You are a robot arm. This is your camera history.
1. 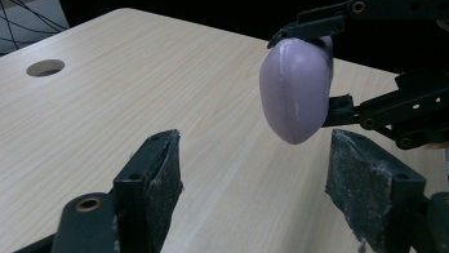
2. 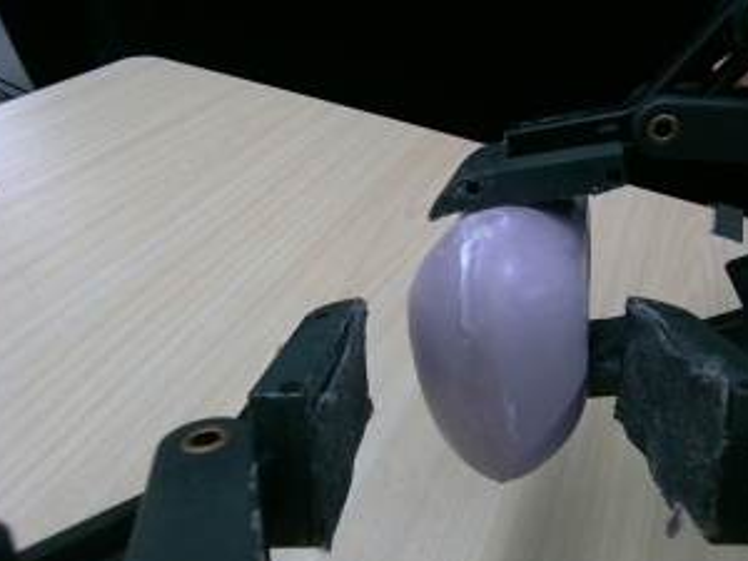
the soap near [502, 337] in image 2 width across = 1 inch.
